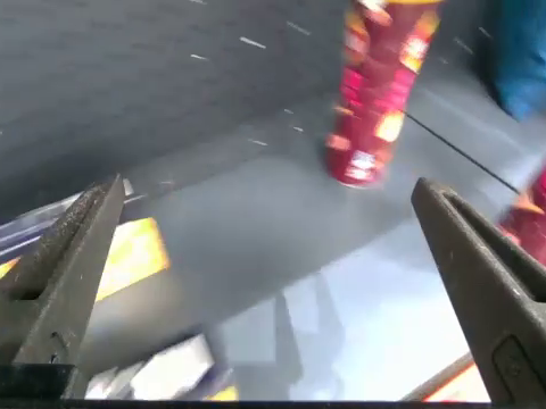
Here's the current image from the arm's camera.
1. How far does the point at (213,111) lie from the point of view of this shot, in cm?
Around 38.2 centimetres
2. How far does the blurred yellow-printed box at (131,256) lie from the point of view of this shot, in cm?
Around 31.8 centimetres
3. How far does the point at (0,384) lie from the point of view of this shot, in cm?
Around 5.7 centimetres
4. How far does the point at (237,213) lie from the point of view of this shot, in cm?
Around 40.4 centimetres
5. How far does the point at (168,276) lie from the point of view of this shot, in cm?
Around 35.1 centimetres
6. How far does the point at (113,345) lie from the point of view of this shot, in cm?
Around 30.6 centimetres
